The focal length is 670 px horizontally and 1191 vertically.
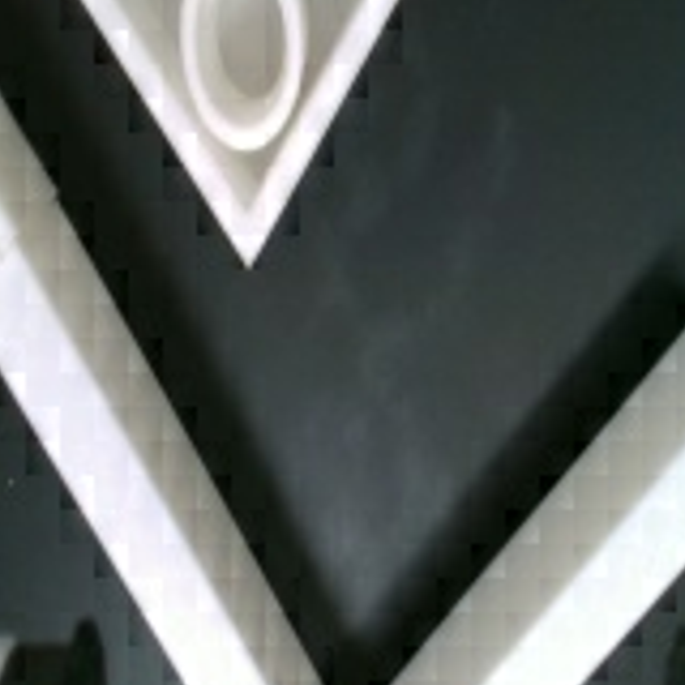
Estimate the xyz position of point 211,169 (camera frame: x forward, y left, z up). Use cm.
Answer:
(18.5, 3.6, 2.7)

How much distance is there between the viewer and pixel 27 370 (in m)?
0.197

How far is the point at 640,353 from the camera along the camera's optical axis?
22.8 cm

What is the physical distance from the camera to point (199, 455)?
0.233 metres

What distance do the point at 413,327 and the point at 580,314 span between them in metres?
0.055

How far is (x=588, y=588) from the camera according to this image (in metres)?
0.210

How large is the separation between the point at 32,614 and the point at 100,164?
0.322 feet

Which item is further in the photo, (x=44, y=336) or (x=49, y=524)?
(x=49, y=524)

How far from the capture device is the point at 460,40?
8.21 inches

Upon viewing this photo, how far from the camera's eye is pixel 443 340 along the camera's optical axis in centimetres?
22.6

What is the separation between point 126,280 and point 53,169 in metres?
0.029

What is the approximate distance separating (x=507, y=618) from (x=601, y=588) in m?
0.030

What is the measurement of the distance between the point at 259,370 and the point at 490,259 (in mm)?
79

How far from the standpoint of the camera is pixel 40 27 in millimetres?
207

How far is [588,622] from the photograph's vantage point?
0.212 meters

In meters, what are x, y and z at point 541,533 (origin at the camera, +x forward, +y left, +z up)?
(0.228, -0.067, -0.036)

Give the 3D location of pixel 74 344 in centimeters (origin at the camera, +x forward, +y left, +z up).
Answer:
(19.7, 7.8, 0.0)

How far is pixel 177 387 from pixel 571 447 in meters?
0.135

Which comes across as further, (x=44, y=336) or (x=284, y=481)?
(x=284, y=481)

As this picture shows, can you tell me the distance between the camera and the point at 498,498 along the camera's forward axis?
0.778ft
